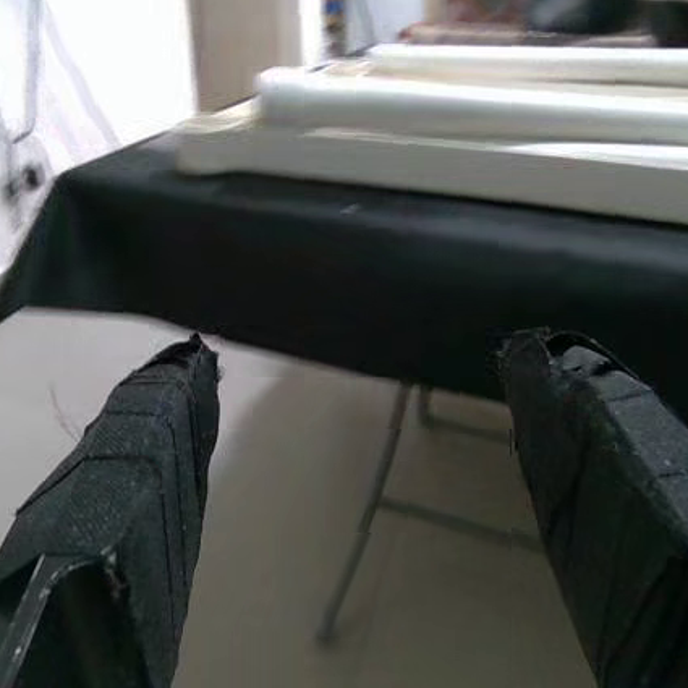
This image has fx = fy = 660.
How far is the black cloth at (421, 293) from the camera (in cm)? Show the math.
True span ~ 12.4 cm
Opposite edges: (407, 381), (438, 197)
Apparent span = sqrt((438 - 407)**2 + (381 - 197)**2) = 187 px
Depth = focal length * true span / apparent span = 660 * 12.4 / 187 = 43.8 cm
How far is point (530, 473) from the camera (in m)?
0.095
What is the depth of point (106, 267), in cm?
50.7
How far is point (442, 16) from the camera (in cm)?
145.5
